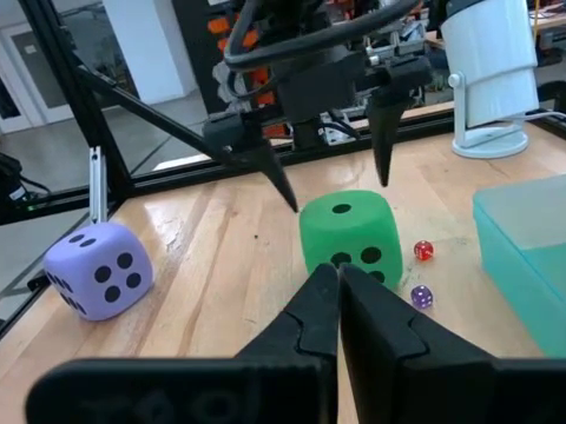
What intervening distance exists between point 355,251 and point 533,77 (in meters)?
0.377

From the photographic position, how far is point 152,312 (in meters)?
0.404

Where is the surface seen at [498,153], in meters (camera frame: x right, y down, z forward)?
(0.300, -0.081, 0.518)

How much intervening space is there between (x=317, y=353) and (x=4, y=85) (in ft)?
18.845

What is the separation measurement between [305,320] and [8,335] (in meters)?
0.483

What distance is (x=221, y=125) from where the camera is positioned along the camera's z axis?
1.011ft

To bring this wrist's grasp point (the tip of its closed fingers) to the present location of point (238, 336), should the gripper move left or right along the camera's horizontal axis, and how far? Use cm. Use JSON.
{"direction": "left", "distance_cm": 5.4}

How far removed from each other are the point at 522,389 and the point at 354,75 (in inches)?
9.01

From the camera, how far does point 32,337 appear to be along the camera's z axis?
1.362 feet

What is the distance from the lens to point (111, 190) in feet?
2.316

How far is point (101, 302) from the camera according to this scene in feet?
1.291

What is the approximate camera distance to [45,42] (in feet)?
1.940

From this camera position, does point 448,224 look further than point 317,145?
No

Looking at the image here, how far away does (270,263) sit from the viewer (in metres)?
0.436

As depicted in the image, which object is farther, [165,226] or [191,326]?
[165,226]

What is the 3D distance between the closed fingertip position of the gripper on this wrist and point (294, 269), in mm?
311

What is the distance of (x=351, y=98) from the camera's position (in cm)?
24.6

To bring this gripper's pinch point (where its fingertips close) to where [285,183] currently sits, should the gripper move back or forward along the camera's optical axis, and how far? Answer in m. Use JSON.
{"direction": "forward", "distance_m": 0.224}

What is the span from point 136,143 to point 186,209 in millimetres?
3465

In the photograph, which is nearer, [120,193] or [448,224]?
[448,224]

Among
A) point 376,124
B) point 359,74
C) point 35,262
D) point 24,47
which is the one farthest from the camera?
point 24,47

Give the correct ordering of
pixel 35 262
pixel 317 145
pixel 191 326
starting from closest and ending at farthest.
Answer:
pixel 191 326 < pixel 317 145 < pixel 35 262

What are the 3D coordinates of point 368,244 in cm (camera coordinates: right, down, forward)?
(7.1, 2.7, 31.5)

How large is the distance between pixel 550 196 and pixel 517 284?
4.74 inches

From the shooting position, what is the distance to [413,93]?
307mm

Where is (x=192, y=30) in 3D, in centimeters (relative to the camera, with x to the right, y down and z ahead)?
(-82.4, -167.0, 352.8)

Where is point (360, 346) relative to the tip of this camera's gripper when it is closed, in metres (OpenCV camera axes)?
(0.001, 0.009, -0.030)
